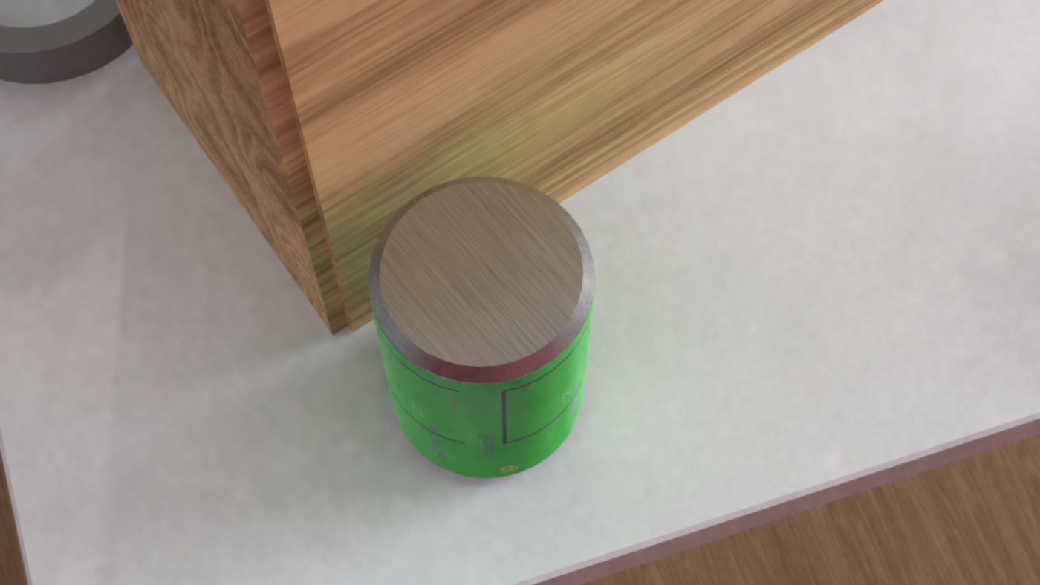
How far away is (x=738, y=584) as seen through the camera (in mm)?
1359

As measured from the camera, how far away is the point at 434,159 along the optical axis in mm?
536

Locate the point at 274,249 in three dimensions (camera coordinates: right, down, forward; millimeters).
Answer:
(-99, -17, 622)

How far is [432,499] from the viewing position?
1.918 ft

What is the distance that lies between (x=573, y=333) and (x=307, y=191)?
0.323 feet

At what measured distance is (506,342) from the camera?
492 millimetres

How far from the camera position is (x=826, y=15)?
25.58 inches

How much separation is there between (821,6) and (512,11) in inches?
7.85

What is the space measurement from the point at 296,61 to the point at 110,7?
0.242 m

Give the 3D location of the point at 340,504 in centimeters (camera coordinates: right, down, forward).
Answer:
(-6.8, 8.0, 58.4)

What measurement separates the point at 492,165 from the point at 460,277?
79 millimetres

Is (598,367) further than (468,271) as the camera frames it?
Yes

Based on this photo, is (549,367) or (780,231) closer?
(549,367)

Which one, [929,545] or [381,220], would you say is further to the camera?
[929,545]

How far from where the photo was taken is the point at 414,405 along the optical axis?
0.536 m

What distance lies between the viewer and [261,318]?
24.20 inches

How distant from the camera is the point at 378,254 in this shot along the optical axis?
0.506 metres

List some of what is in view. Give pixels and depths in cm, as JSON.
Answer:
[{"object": "can", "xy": [483, 323], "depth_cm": 49.5}]
